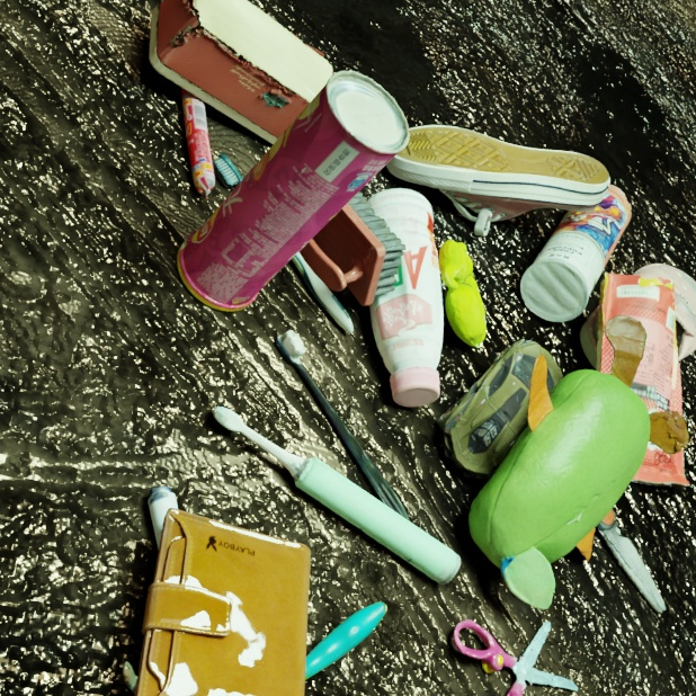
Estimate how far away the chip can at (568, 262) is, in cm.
113.1
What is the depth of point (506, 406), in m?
0.89
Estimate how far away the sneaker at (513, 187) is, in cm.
107.4
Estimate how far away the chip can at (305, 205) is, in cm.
75.9
